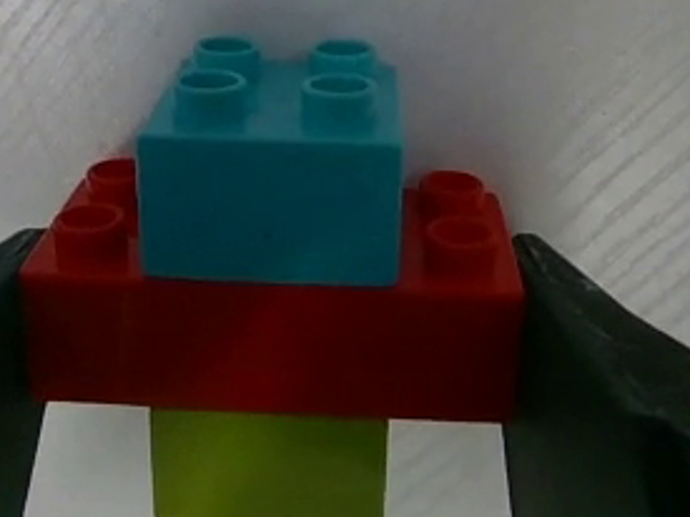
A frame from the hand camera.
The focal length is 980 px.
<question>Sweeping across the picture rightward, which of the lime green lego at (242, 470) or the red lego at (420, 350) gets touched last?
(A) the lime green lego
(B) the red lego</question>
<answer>(B)</answer>
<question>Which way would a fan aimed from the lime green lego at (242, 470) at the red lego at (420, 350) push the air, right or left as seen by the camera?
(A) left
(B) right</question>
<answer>(B)</answer>
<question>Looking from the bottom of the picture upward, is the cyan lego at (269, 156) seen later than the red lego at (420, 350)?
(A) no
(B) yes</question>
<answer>(B)</answer>
